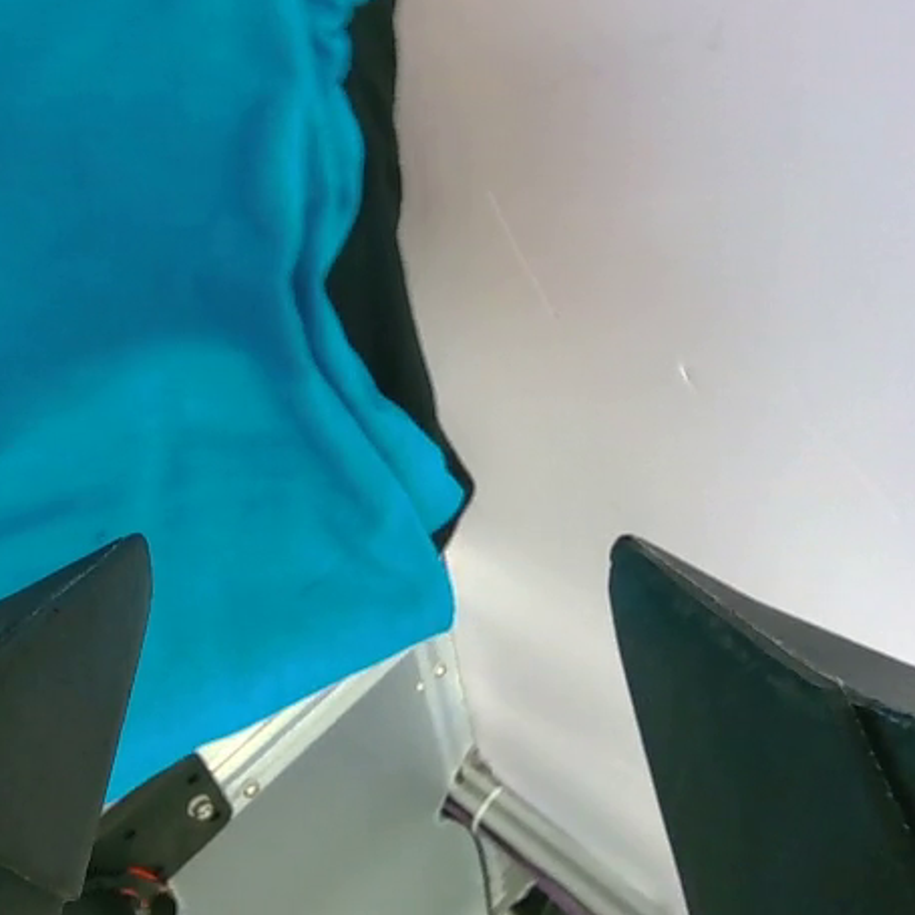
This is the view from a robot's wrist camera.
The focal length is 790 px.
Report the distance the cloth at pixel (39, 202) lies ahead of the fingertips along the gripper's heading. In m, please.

Around 0.12 meters

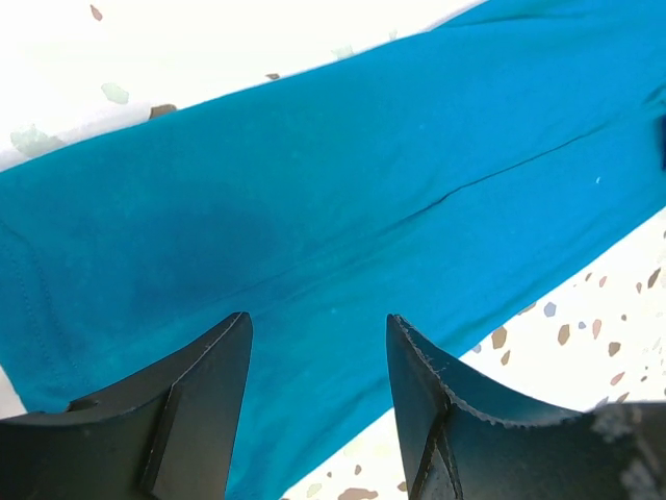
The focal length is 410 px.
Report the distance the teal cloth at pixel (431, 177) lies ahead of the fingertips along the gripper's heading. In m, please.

Around 0.09 meters

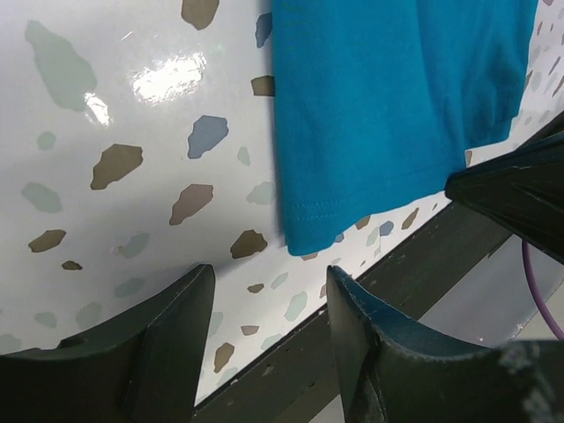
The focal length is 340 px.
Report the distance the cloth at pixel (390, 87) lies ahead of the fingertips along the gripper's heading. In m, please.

Around 0.07 meters

